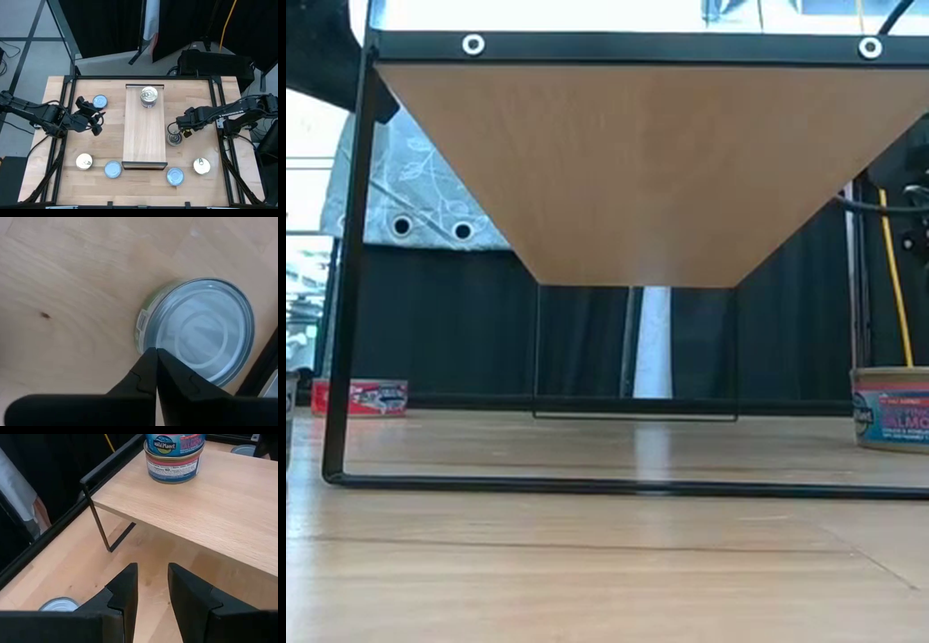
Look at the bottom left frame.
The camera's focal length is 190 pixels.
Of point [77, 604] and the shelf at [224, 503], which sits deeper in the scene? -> point [77, 604]
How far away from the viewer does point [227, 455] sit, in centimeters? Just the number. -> 31.4
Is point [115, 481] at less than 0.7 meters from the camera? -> Yes.
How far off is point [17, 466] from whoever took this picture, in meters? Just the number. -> 1.106
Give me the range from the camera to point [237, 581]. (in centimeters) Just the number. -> 33.9
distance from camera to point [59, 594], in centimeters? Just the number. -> 35.9
